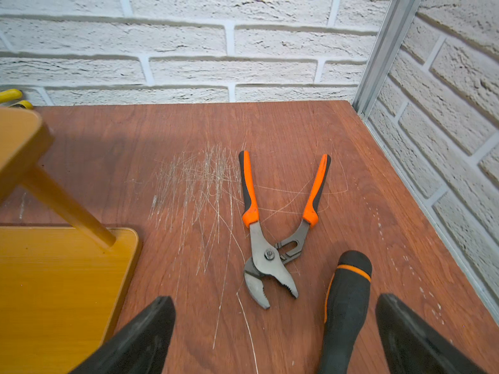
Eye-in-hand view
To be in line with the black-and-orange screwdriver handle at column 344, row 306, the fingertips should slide 2.3 inches right.
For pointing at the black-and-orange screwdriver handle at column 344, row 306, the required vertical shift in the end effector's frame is down.
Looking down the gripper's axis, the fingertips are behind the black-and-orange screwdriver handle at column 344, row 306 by 2.3 inches.
